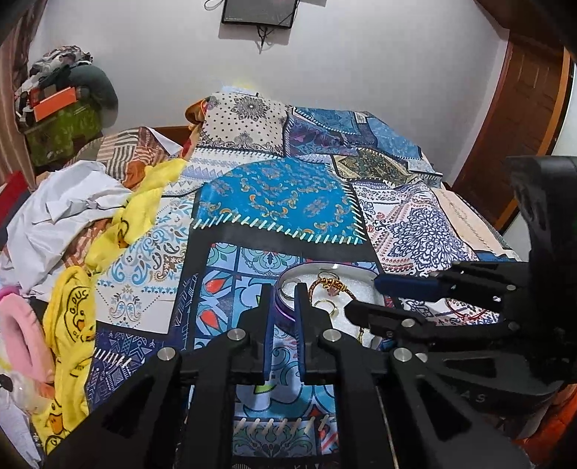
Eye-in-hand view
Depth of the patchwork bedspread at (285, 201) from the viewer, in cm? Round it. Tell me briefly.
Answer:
The range from the camera to the patchwork bedspread at (285, 201) is 31 centimeters.
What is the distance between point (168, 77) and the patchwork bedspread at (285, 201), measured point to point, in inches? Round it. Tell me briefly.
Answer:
Between point (168, 77) and the patchwork bedspread at (285, 201), the distance is 54 inches.
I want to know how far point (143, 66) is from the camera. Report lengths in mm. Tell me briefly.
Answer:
The distance between the lens and point (143, 66) is 907 millimeters.
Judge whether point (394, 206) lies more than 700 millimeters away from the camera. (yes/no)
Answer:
no
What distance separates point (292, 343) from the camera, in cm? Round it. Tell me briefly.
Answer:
Along the camera's viewing axis, point (292, 343) is 17 centimeters out.
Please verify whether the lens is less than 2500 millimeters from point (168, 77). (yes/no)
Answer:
yes
